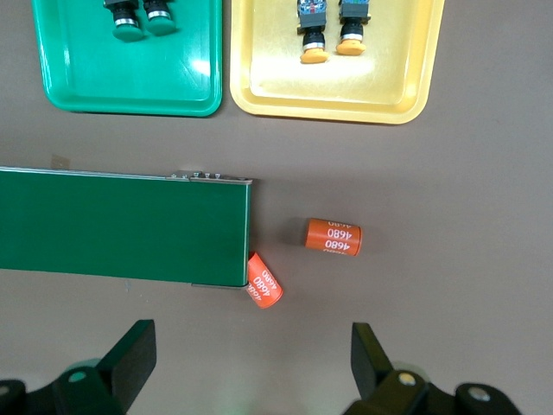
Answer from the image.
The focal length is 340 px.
Where is the green tray at (164, 75) vertically relative to where my hand is pointing, in the wrist camera image?
(A) down by 0.213 meters (B) up by 0.213 meters

B

Along the approach direction, how far must the gripper still advance to reach the orange can at (327, 235)?
(A) 0.890 meters (B) 0.331 meters (C) 0.543 meters

B

What planar nudge makes the fingers point straight at the yellow tray at (381, 86)?
(A) right by 0.158 meters; down by 0.195 meters (B) left by 0.158 meters; down by 0.195 meters (C) right by 0.158 meters; up by 0.195 meters (D) left by 0.158 meters; up by 0.195 meters

C

What distance along the pointing axis separates the jaws from the green tray at (164, 75)?
(A) 1.137 meters (B) 0.340 meters (C) 0.186 meters (D) 0.622 meters

B

